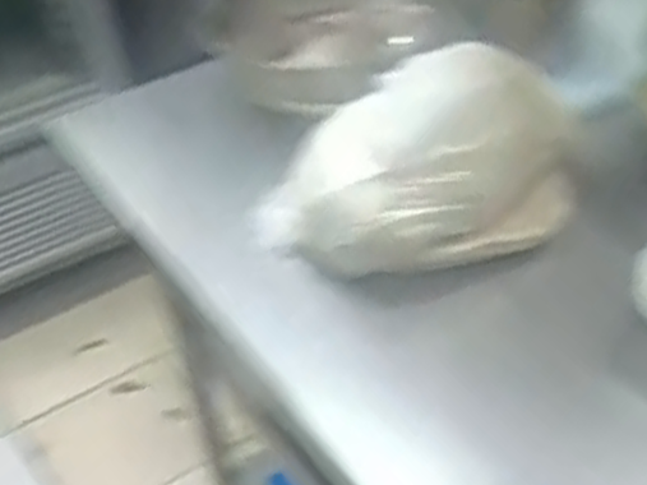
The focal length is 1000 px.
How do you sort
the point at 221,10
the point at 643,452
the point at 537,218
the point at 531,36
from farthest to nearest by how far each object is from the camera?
1. the point at 221,10
2. the point at 531,36
3. the point at 537,218
4. the point at 643,452

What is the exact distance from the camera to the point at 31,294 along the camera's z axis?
6.480 ft

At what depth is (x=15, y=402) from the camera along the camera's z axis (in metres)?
1.97

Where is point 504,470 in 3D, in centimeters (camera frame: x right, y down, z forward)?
(14.3, 18.0, 77.6)

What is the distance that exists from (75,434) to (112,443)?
3.84 inches

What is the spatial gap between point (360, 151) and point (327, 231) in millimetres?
107

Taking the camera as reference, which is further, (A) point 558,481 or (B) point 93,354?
(B) point 93,354

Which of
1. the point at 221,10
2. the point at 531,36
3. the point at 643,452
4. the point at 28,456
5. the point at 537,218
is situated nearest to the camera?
the point at 643,452

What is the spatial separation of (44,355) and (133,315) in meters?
0.20

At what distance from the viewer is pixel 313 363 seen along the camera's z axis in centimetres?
85.4

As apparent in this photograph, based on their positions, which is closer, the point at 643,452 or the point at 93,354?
the point at 643,452

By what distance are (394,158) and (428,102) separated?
7.0 centimetres

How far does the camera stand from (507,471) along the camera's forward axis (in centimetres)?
77.5

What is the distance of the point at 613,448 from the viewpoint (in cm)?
77.0

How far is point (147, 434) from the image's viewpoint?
70.75 inches

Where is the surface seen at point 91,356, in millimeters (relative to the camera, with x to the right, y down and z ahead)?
(-459, 227, 2001)

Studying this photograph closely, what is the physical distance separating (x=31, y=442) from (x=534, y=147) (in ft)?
4.31

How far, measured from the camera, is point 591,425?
0.78 metres

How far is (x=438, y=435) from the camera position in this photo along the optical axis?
81.5cm

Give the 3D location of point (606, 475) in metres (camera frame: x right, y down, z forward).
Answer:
(0.222, 0.182, 0.763)

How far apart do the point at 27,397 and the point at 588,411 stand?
1.43 metres

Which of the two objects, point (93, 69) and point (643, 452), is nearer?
point (643, 452)

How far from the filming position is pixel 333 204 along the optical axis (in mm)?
895
